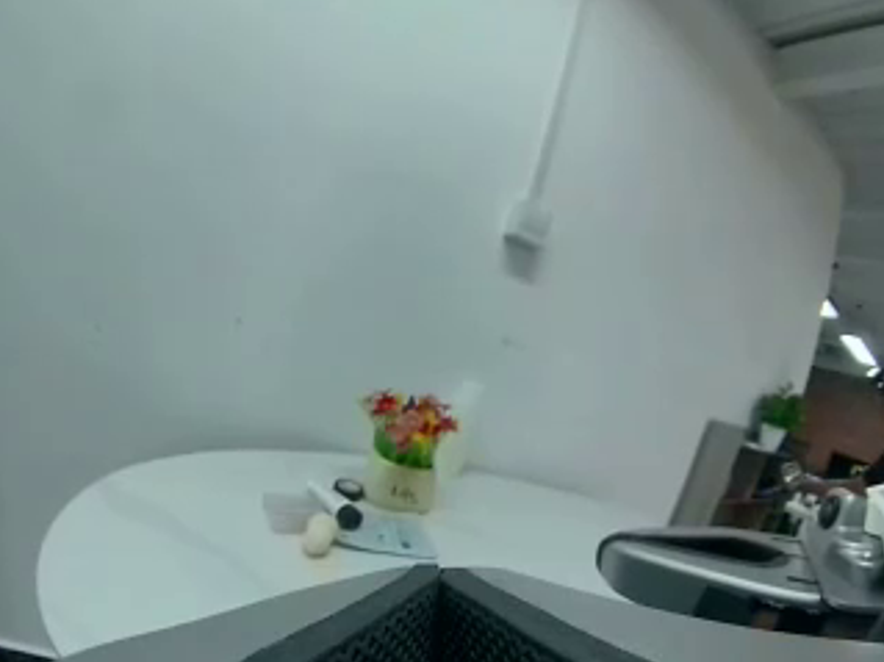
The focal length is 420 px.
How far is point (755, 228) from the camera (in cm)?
123.5
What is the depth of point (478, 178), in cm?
82.3
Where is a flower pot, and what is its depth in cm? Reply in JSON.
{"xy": [403, 491], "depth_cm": 65.0}
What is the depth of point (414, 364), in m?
0.852
